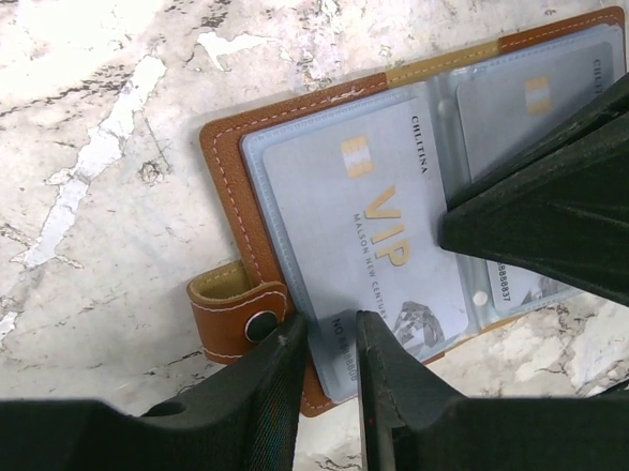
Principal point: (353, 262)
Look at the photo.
Relative to the gripper's fingertips, what are the x, y and z of the pale VIP card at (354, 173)? Camera axes x right, y forward, z up; units centimetres.
Answer:
0.7, -1.1, 4.5
